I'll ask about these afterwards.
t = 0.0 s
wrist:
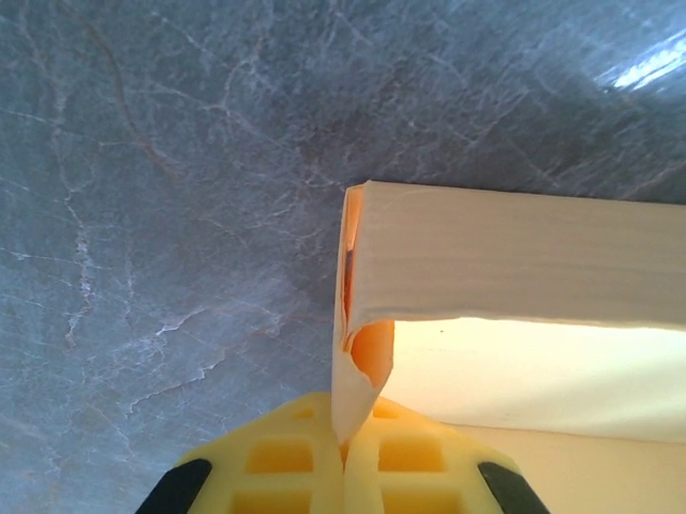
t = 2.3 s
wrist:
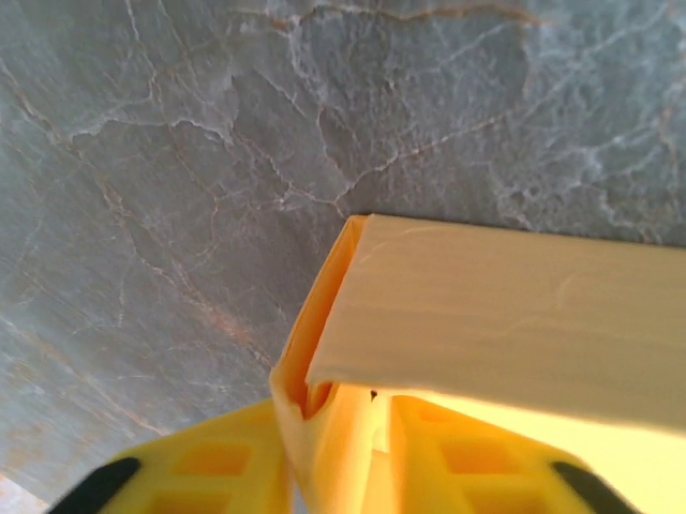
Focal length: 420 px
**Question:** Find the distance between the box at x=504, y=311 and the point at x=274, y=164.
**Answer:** 4.8 cm.

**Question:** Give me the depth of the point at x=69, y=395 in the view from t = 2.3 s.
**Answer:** 20.1 cm.

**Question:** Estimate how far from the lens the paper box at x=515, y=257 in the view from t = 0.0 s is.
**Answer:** 6.6 cm.

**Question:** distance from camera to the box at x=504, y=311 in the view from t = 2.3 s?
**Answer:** 6.0 cm.

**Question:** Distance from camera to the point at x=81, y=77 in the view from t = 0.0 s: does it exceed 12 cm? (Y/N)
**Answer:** N.

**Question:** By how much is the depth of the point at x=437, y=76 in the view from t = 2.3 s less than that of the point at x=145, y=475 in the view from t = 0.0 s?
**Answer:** 16.4 cm.

